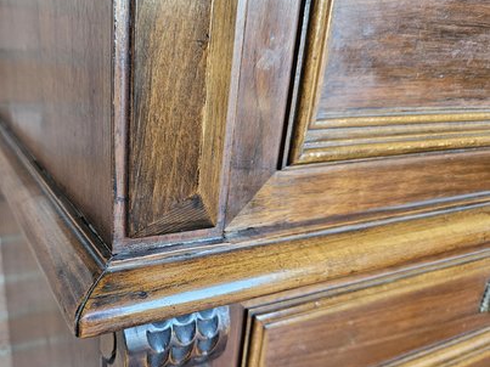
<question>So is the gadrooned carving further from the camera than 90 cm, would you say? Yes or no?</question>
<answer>no</answer>
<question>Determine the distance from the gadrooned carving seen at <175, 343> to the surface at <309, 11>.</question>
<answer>22.1 cm</answer>
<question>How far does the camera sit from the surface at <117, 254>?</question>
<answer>41.9 cm</answer>
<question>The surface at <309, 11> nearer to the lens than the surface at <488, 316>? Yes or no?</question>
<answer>yes</answer>
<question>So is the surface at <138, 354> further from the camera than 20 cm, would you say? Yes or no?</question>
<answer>yes</answer>
